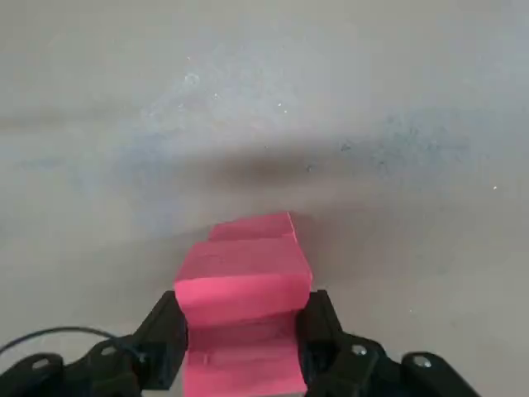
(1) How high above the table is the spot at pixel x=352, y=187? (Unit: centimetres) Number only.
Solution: 0.0
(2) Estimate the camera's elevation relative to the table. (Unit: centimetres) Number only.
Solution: 25.3
